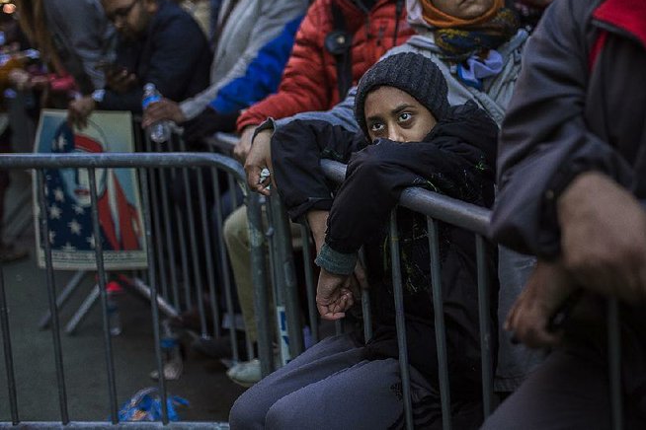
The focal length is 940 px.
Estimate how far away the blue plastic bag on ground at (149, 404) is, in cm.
449.2
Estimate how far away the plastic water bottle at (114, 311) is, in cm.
610.2
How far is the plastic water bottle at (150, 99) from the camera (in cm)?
543.4
